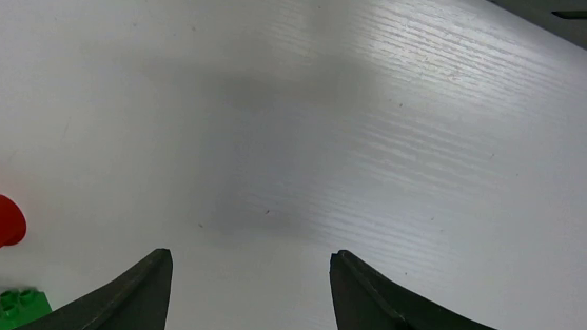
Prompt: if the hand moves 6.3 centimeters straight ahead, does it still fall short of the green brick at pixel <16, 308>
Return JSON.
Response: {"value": false}

